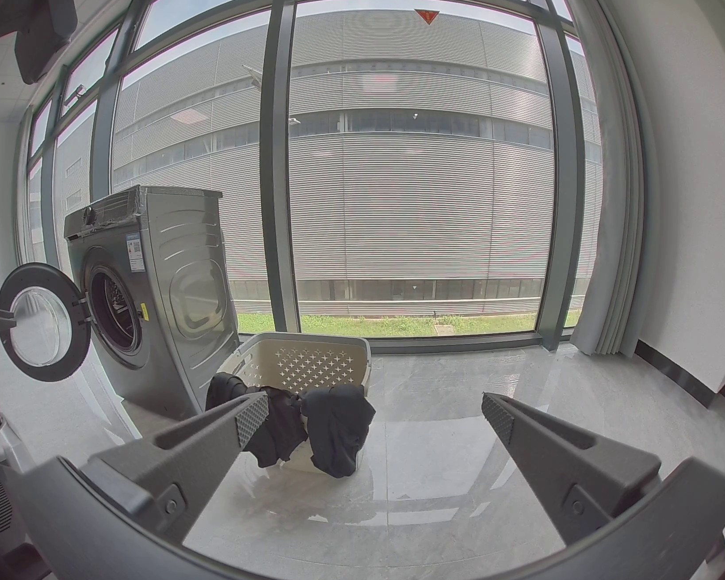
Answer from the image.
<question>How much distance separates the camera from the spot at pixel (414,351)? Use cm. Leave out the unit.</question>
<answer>120.8</answer>
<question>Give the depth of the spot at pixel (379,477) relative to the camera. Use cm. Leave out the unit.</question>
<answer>57.3</answer>
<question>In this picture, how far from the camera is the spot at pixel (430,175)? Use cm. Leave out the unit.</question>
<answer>99.0</answer>
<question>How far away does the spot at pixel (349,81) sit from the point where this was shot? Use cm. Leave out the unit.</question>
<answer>85.4</answer>
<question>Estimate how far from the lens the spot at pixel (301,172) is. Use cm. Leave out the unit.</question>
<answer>101.6</answer>
